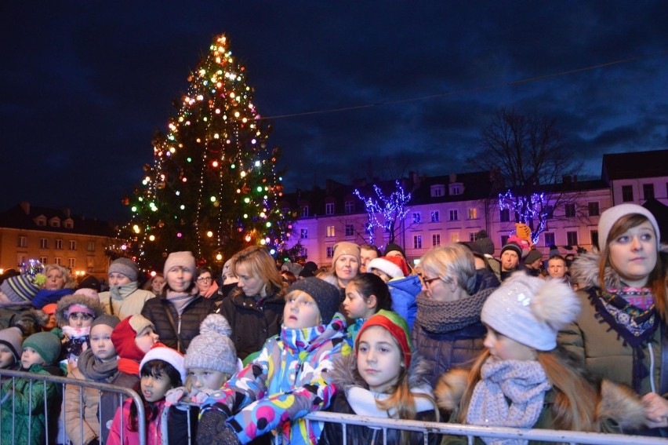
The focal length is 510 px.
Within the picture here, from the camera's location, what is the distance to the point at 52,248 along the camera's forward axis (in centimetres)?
6631

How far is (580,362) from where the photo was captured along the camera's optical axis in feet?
8.75

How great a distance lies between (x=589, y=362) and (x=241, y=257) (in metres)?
3.21

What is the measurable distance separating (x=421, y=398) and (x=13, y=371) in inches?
125

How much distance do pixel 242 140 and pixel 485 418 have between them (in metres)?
12.6

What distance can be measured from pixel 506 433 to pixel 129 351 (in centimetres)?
359

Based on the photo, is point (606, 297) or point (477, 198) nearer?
point (606, 297)

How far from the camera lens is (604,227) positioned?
118 inches

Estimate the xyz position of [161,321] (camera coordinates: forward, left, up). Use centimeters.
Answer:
(529, 179, -102)

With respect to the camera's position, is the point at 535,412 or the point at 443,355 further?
the point at 443,355

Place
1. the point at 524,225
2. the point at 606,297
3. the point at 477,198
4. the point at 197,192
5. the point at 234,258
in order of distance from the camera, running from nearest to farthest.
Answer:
the point at 606,297 → the point at 234,258 → the point at 524,225 → the point at 197,192 → the point at 477,198

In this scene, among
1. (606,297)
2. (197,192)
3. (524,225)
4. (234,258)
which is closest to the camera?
(606,297)

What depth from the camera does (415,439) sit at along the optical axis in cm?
278

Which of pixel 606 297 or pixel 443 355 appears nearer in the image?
pixel 606 297

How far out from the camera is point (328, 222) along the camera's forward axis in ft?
179

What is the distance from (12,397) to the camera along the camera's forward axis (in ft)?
13.6

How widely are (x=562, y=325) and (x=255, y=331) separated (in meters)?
2.95

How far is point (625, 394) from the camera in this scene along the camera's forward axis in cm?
232

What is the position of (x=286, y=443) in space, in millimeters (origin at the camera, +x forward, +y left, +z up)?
(2883, 267, -1247)

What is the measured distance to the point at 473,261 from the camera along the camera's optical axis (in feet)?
12.6

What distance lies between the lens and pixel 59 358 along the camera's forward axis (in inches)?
211

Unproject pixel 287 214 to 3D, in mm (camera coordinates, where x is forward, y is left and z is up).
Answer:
(15039, 1372, 231)

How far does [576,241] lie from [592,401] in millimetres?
47357
